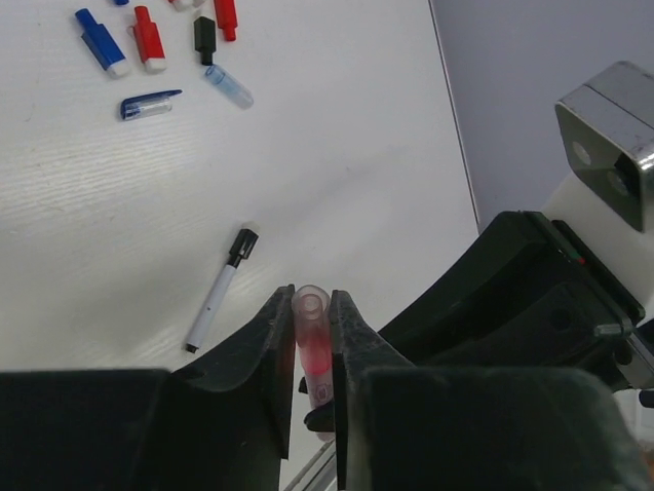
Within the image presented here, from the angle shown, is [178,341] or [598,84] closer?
[598,84]

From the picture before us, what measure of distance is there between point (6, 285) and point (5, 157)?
0.231ft

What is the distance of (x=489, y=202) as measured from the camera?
716 millimetres

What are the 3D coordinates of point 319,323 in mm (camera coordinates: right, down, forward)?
(-2, 25, 130)

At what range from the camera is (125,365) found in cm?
26.1

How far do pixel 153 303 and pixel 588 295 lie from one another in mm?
254

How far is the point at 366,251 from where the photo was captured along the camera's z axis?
17.74 inches

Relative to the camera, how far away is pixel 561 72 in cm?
58.0

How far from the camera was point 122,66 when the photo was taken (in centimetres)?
26.1

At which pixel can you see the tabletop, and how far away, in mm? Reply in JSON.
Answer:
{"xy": [336, 173], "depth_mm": 420}

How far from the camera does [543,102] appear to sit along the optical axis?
608mm

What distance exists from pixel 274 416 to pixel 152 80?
0.273 meters

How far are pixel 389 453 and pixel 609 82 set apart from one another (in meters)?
0.141

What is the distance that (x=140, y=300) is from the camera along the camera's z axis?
27.0 cm

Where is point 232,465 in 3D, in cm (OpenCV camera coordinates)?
(-1.5, 3.4, 6.1)

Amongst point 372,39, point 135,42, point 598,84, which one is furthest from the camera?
point 372,39

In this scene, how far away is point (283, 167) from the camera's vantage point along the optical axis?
368 mm

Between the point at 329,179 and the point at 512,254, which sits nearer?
the point at 512,254
